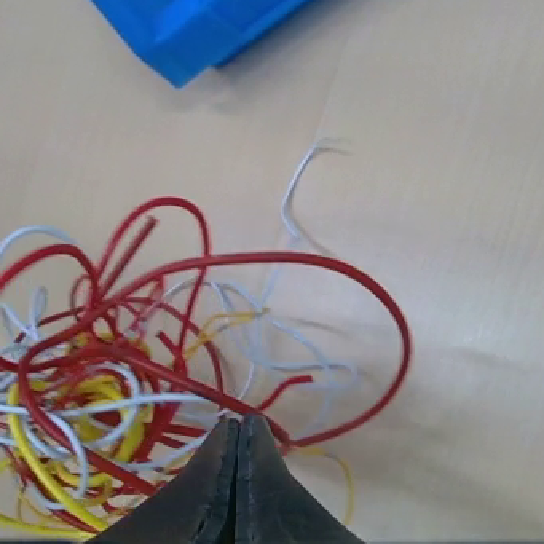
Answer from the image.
- L/R offset to the smaller blue bin @ (185, 18): Left: 1.2 in.
- the smaller blue bin @ (185, 18) z distance from camera: 11.1 in.
